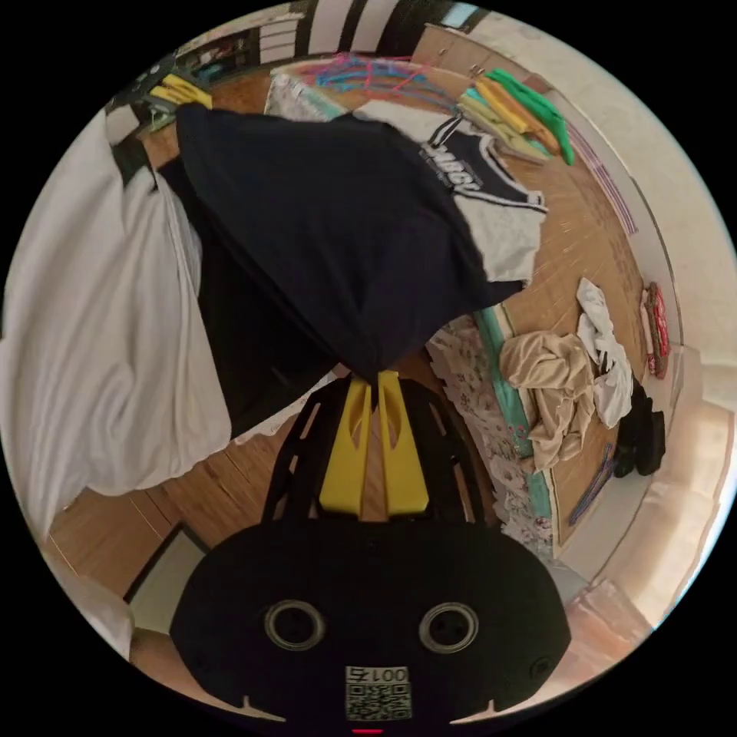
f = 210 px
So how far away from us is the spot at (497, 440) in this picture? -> about 22.2 in
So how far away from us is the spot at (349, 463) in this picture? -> about 2.8 in
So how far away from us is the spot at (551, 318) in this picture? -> about 15.2 in
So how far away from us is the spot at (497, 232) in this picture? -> about 12.5 in
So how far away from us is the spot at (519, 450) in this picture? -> about 18.2 in
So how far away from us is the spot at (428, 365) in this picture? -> about 34.9 in
